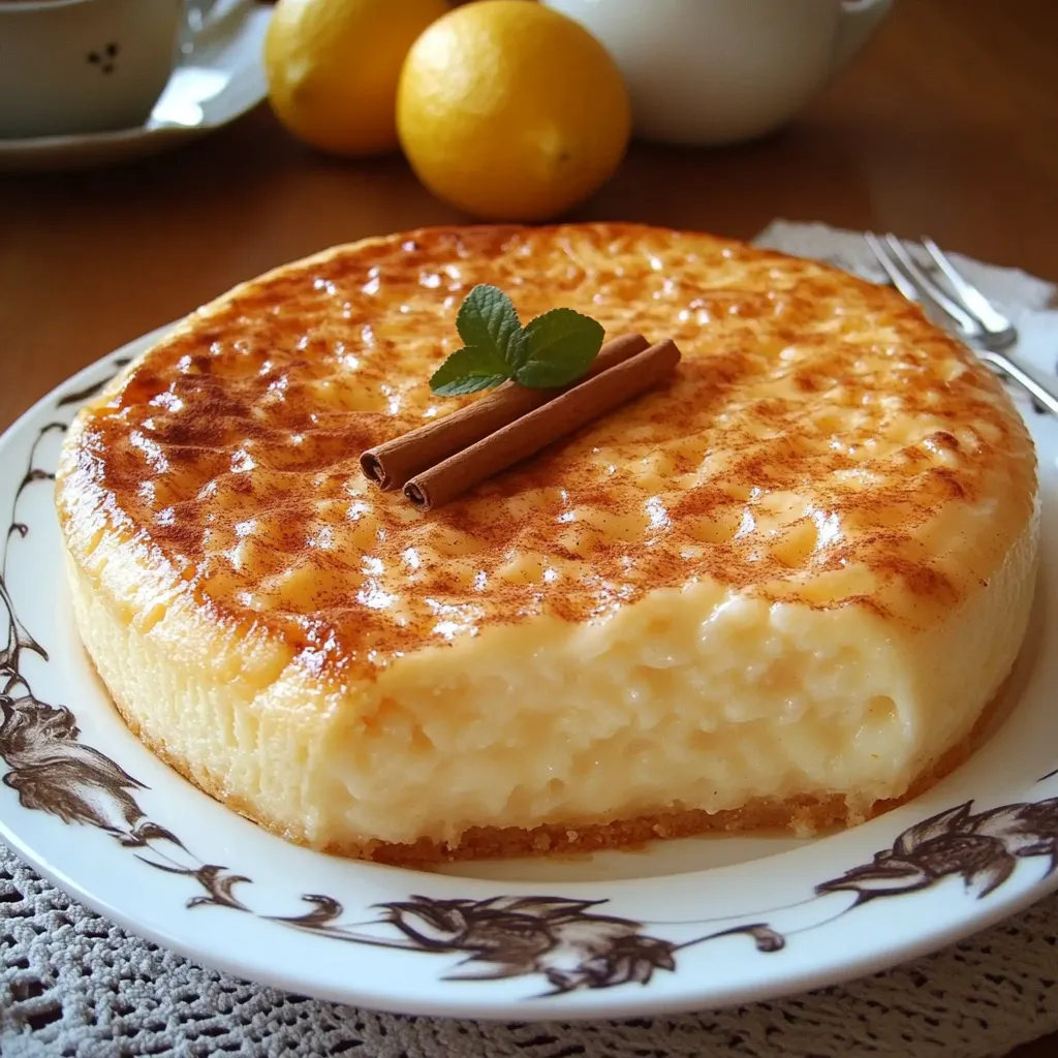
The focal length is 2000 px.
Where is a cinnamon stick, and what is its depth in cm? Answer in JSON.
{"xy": [476, 422], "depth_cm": 46.4}
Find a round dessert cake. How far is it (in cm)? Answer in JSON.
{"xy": [561, 572], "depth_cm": 41.8}
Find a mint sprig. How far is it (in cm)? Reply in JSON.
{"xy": [517, 347], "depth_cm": 48.1}
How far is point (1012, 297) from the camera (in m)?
0.633
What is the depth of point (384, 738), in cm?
39.5
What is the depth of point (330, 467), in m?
0.458
